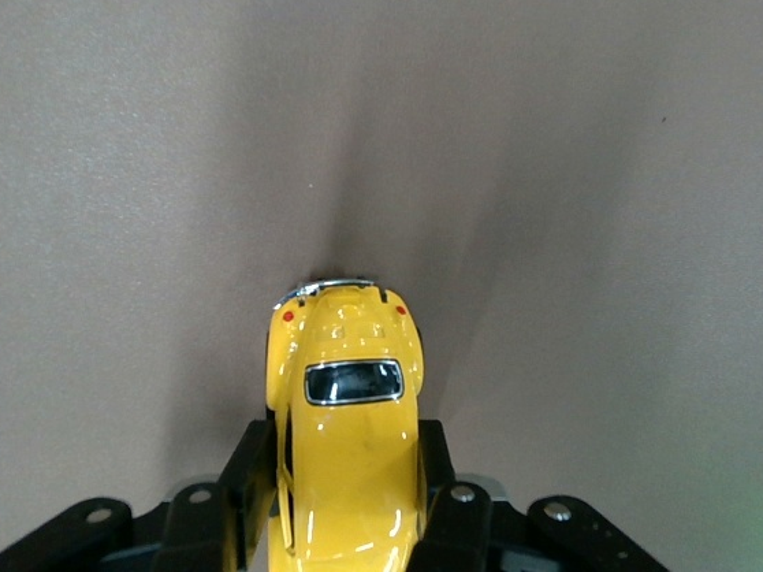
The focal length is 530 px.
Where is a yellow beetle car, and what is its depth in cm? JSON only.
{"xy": [343, 345], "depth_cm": 13.5}
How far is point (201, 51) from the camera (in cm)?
14.5
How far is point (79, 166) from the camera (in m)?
0.144
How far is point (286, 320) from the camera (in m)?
0.143
